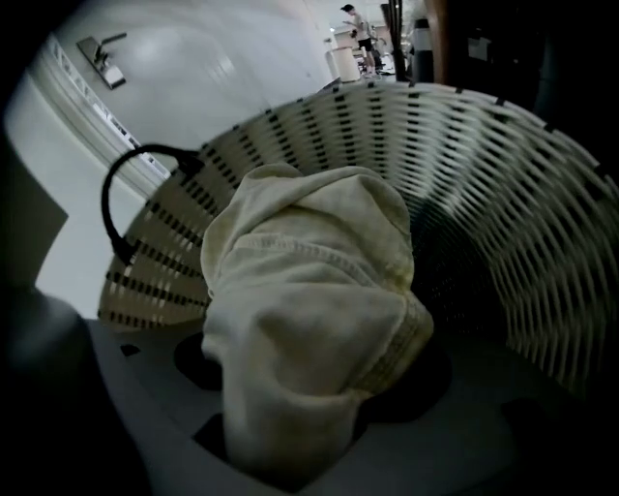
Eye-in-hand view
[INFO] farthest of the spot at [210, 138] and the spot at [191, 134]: The spot at [210, 138]
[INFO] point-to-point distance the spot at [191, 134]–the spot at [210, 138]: 4.3 in
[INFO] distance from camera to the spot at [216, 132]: 22.2 in
